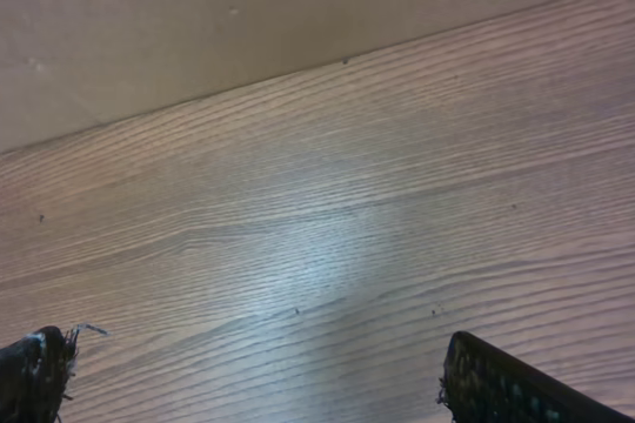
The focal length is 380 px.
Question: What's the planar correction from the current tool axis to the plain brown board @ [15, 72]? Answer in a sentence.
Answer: In gripper coordinates, pointing the fingers straight at the plain brown board @ [15, 72] calls for a shift of 23.5 centimeters left and 4.1 centimeters up.

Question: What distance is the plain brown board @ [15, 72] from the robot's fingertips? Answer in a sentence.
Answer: From the fingertips, the distance to the plain brown board @ [15, 72] comes to 38.8 centimeters.

